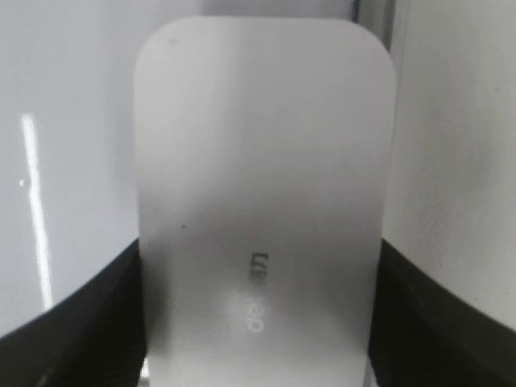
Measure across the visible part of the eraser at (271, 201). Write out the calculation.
Real span ≈ 5.8 cm
Opposite edges: (139, 201), (383, 201)
Span in the image = 383 − 139 = 244 px
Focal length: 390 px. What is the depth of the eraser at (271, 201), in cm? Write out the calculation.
Depth = focal length × real span ÷ span in the image = 390 × 5.8 ÷ 244 = 9.3 cm
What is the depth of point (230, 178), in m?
0.093
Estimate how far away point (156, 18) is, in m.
0.154
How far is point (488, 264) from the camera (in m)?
0.172
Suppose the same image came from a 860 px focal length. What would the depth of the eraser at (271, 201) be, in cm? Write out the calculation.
Depth = focal length × real span ÷ span in the image = 860 × 5.8 ÷ 244 = 20.4 cm
